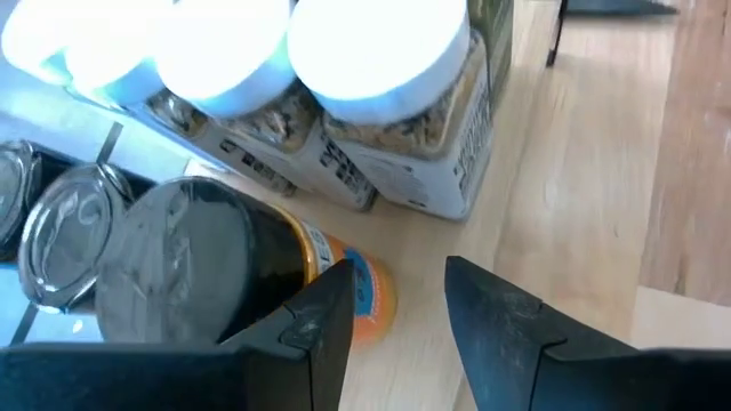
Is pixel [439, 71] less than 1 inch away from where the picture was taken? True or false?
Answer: false
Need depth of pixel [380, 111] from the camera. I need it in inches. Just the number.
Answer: 3.2
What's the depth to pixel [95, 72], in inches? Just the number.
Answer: 4.5
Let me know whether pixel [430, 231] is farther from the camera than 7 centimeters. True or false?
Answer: true
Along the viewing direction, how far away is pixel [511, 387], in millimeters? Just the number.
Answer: 69
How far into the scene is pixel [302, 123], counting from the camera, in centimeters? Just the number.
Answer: 11.6
